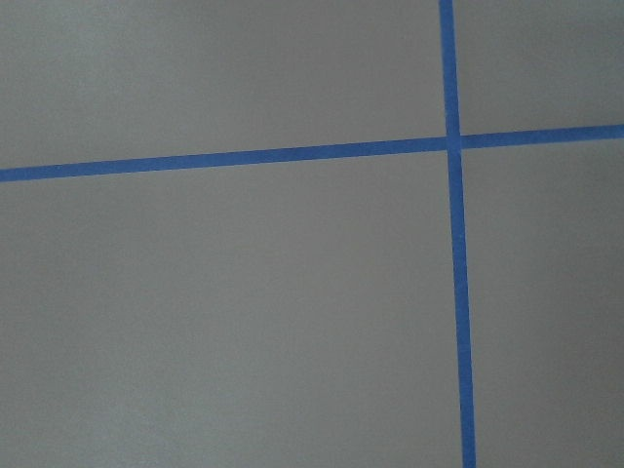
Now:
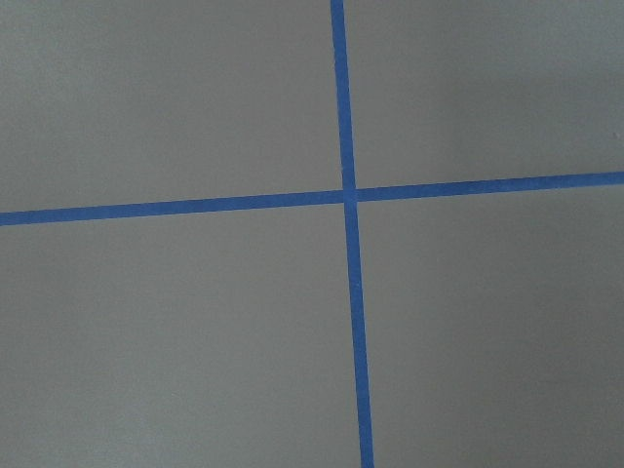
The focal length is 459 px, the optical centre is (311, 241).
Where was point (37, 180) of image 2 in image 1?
[132, 129]
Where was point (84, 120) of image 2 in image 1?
[179, 66]
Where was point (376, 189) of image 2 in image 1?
[482, 136]
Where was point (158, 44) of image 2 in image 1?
out of view
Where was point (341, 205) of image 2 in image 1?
[444, 152]
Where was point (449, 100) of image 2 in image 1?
[564, 40]
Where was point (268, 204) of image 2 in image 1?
[367, 152]
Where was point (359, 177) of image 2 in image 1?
[464, 123]
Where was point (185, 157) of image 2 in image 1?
[282, 103]
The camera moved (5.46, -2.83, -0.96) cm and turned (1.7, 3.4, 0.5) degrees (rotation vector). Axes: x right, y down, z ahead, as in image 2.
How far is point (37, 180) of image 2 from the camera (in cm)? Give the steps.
In image 1: (132, 129)
Lens distortion: small
Without the rotation = (132, 129) rotated by (-1.7, -3.4, -0.5) degrees = (100, 142)
Disparity in x = 100 - 37 = 63 px
Pixels from centre = 100 - 311 = -211 px
Depth = (focal length · move right - pixels from centre · move ahead) / disparity = (459 · 5.46 - (-211) · (-0.96)) / 63 = (2506.14 - 202.56) / 63 = 2303.58 / 63 = 36.6 cm
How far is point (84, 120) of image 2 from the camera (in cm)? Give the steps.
In image 1: (179, 66)
Lens distortion: small
Without the rotation = (179, 66) rotated by (-1.7, -3.4, -0.5) degrees = (149, 80)
Disparity in x = 149 - 84 = 65 px
Pixels from centre = 149 - 311 = -162 px
Depth = (focal length · move right - pixels from centre · move ahead) / disparity = (459 · 5.46 - (-162) · (-0.96)) / 65 = (2506.14 - 155.52) / 65 = 2350.62 / 65 = 36.2 cm
